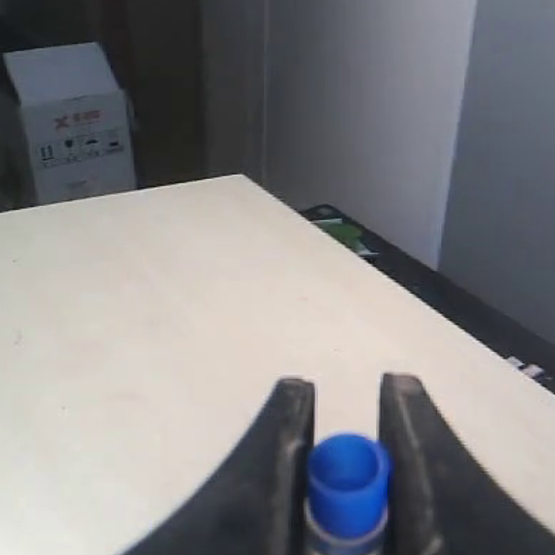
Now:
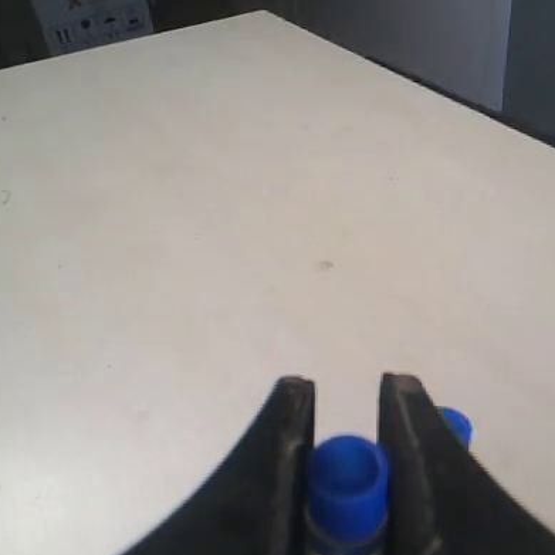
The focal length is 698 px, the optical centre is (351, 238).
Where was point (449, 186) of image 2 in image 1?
[382, 359]
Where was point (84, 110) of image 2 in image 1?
[83, 258]
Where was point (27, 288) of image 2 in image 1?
[35, 425]
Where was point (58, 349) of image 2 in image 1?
[60, 481]
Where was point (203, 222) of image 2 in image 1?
[181, 374]
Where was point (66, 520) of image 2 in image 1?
out of view
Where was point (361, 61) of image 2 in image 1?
[320, 234]
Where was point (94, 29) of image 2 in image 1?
[76, 148]
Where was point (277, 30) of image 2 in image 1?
[252, 196]
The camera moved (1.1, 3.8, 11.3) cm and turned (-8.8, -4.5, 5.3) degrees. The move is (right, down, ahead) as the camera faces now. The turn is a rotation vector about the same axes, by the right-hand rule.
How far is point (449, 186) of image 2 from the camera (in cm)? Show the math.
Match in image 1: (382, 359)
Lens distortion: small
Without the rotation = (382, 359) rotated by (8.8, 4.5, -5.3) degrees = (442, 245)
Parallax in y = 245 − 186 = 59 px
Pixels from centre = 245 − 238 = 7 px
Depth = (focal length × move down − pixels from centre × move ahead) ÷ parallax = (698 × 3.8 − 7 × 11.3) ÷ 59 = (2652.4 − 79.1) ÷ 59 = 2573.3 ÷ 59 = 43.6 cm
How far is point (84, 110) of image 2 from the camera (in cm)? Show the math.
Match in image 1: (83, 258)
Lens distortion: small
Without the rotation = (83, 258) rotated by (8.8, 4.5, -5.3) degrees = (141, 173)
Parallax in y = 173 − 110 = 63 px
Pixels from centre = 173 − 238 = -65 px
Depth = (focal length × move down − pixels from centre × move ahead) ÷ parallax = (698 × 3.8 − (-65) × 11.3) ÷ 63 = (2652.4 − (-734.5)) ÷ 63 = 3386.9 ÷ 63 = 53.8 cm
